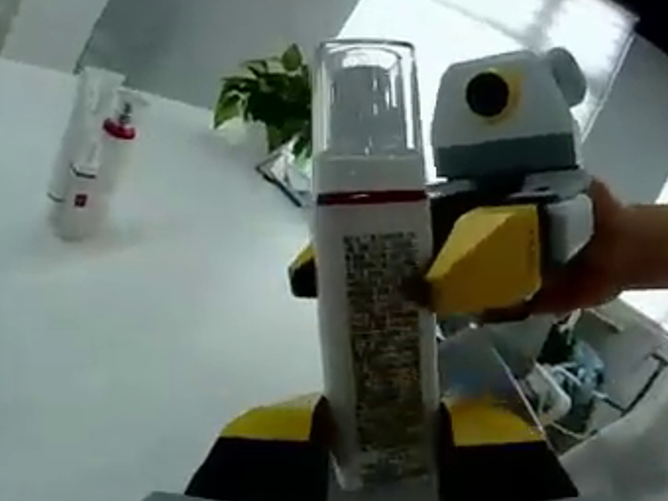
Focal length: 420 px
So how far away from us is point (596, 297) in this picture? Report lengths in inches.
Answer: 8.6 inches
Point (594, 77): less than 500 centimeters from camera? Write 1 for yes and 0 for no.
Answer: 1
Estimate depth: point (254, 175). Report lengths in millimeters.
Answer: 1098 millimeters
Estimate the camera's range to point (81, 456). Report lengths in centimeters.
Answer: 21.0 centimeters
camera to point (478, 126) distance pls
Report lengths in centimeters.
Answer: 18.2 centimeters
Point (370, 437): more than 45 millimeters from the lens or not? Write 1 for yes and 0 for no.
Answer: 1
